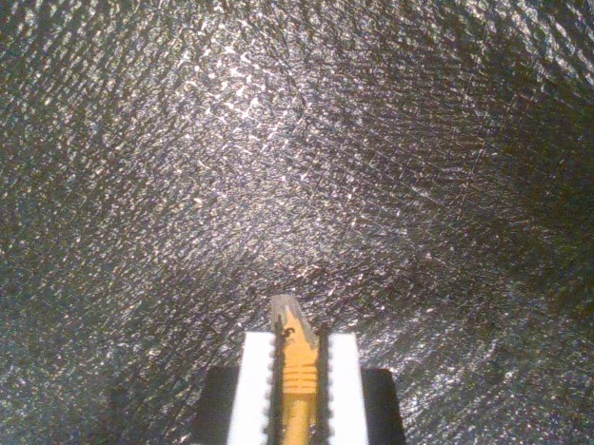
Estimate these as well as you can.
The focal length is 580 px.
From this vantage point, how far off is the spot at pixel <518, 101>?
Its depth is about 33.0 cm.
How far into the scene is the spot at pixel <72, 228>, counting from the camera?
Close to 30.2 cm.
How much distance lies between the spot at pixel <61, 231> and the spot at pixel <561, 89>, point to point?
My estimate is 28.6 cm.
Checking: how far is the spot at pixel <208, 87> from the spot at pixel <72, 228>?
Somewhere around 10.4 cm.
Tell me how far it is between the spot at pixel <34, 25> and the spot at pixel <136, 408>.
I get 21.1 cm.
The spot at pixel <136, 408> — depth?
Looks like 28.5 cm.
